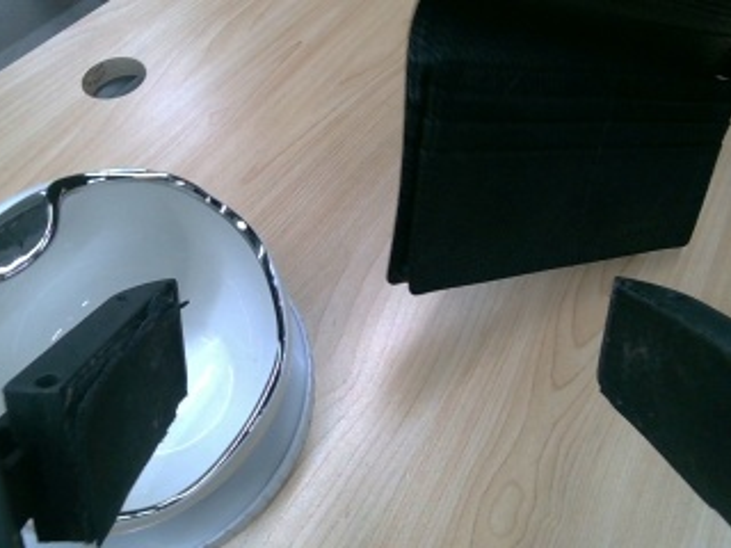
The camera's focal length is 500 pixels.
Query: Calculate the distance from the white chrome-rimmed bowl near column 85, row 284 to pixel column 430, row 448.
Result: 17cm
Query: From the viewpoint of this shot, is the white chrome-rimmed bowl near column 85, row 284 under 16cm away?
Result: No
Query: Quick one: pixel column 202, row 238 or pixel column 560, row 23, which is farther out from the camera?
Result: Pixel column 202, row 238
